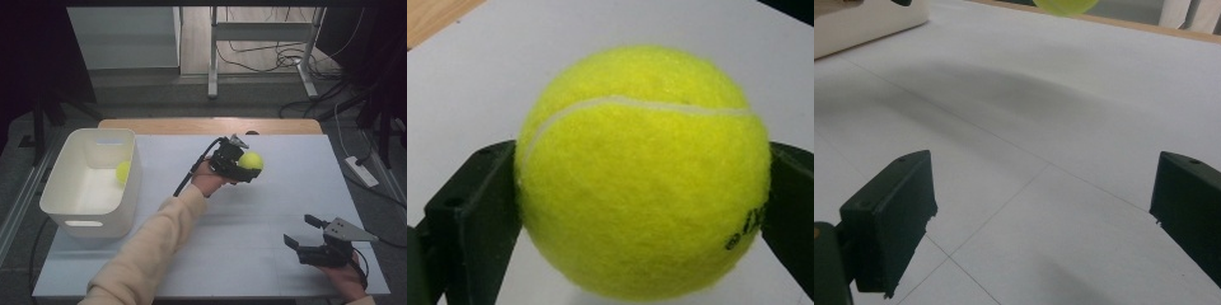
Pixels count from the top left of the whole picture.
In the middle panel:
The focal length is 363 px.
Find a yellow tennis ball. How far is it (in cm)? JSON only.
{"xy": [641, 169], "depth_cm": 8.1}
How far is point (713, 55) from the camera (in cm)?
29.2
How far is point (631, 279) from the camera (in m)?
0.092
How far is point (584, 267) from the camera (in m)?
0.094
